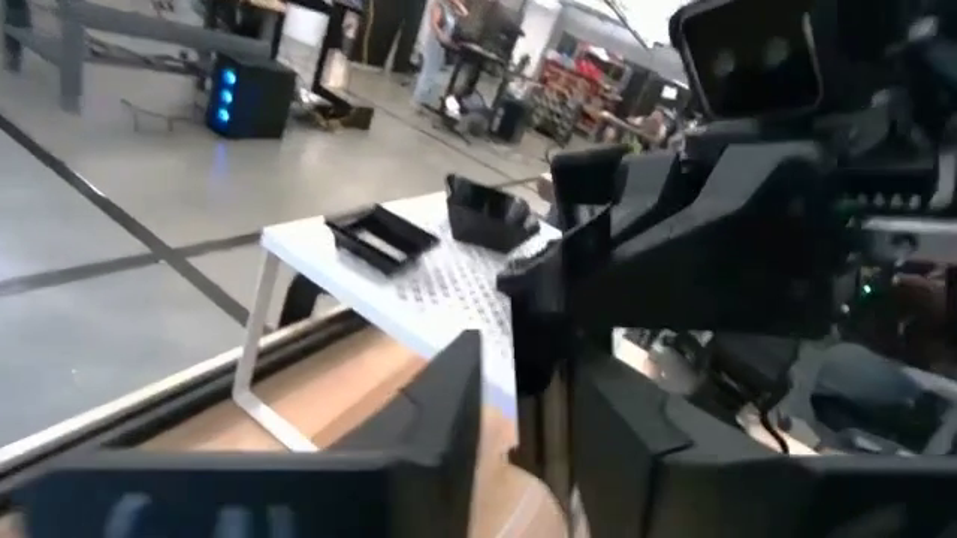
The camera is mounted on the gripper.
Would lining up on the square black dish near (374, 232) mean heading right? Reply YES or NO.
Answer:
NO
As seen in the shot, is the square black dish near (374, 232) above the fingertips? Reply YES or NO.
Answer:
YES.
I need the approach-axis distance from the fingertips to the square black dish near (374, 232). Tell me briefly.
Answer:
Estimated 23.3 centimetres.
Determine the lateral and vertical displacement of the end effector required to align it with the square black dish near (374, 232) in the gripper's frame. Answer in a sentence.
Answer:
Shift 8.6 centimetres left and 3.4 centimetres down.
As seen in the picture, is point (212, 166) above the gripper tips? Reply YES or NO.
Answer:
YES.
